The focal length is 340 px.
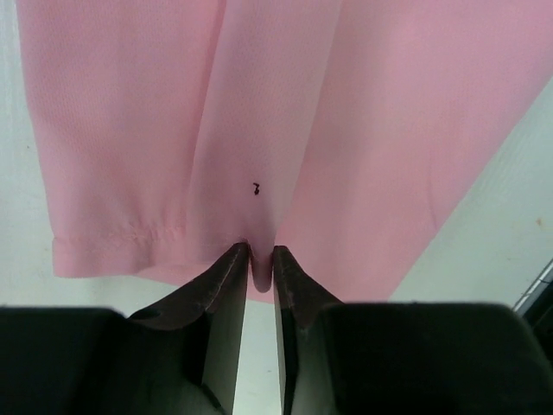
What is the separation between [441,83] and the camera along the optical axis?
0.144 meters

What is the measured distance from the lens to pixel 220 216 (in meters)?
0.156

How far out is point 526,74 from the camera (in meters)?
0.146

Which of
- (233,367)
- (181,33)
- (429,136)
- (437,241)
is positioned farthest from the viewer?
(437,241)

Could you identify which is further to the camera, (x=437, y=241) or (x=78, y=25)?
(x=437, y=241)

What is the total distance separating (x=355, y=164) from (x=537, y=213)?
0.365ft

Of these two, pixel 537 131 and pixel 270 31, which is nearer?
pixel 270 31

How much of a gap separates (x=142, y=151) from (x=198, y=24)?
0.187 ft

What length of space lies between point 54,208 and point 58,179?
0.57 inches

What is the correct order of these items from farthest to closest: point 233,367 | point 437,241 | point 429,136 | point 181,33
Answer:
point 437,241 > point 429,136 > point 181,33 > point 233,367

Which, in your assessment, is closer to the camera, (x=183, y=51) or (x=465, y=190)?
(x=183, y=51)

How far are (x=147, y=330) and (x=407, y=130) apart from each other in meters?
0.145

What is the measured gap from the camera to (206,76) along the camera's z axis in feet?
0.452

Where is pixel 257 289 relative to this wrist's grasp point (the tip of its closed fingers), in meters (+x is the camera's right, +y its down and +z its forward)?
(-0.002, 0.022, 0.021)

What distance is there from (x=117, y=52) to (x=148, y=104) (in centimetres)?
2.1

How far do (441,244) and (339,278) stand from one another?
60 millimetres

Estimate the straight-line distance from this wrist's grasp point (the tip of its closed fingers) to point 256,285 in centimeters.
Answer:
2.8

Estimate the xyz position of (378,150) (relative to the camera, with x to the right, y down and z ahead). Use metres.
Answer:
(0.050, -0.029, 0.157)

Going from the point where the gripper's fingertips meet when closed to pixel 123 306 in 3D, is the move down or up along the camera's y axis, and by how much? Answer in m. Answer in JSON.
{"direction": "down", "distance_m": 0.035}

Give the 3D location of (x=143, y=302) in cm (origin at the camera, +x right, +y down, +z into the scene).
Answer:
(-7.2, 4.9, 18.6)

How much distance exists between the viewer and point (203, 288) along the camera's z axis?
0.093 metres

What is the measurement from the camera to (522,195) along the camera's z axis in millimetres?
177

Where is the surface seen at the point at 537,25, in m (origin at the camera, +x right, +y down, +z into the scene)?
(0.108, -0.076, 0.136)

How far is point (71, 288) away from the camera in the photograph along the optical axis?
0.583 feet

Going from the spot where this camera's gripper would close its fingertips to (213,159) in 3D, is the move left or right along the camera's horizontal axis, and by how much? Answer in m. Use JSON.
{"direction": "left", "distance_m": 0.020}

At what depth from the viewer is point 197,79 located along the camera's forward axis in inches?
5.46

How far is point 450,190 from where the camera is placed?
0.170m
